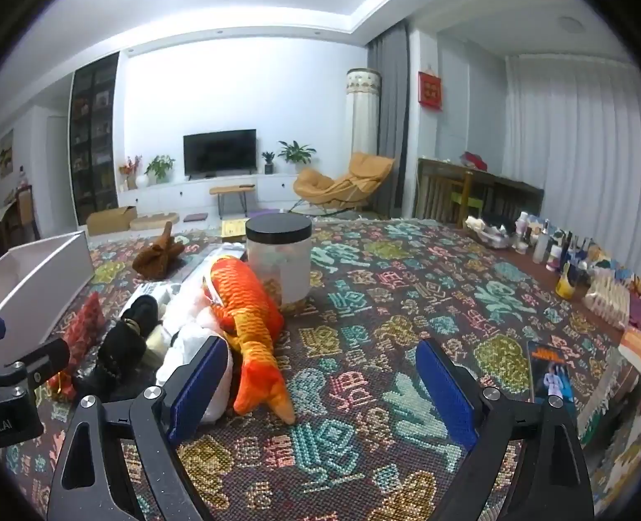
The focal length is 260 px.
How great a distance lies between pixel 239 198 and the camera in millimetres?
2654

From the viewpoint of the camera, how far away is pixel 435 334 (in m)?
0.302

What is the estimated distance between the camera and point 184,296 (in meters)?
0.241

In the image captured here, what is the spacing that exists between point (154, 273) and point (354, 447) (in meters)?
0.418

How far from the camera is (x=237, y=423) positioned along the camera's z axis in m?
0.180

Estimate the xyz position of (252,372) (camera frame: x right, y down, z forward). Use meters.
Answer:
(-0.053, 0.088, 0.183)

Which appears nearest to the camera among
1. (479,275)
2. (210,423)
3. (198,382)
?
(198,382)

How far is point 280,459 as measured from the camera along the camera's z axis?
154 millimetres

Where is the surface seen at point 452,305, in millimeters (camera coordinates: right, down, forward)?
(210, 69, 364)

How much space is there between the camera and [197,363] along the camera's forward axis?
0.270 feet

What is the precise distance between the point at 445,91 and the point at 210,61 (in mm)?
2695

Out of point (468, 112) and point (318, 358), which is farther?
point (468, 112)

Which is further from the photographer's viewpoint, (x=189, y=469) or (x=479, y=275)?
(x=479, y=275)

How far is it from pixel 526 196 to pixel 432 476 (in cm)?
325.7

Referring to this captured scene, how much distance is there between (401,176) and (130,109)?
3371 mm

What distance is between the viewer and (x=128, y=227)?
2.270m

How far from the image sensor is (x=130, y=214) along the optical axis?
7.476 feet

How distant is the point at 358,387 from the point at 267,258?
0.177 meters

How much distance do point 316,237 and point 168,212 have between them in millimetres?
2689

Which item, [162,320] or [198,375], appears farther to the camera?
[162,320]

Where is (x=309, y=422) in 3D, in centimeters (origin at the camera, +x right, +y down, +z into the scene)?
(-0.9, 14.0, 19.1)

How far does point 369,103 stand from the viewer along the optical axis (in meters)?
2.434

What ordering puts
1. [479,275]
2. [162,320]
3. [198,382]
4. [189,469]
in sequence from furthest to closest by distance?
[479,275] > [162,320] > [189,469] > [198,382]
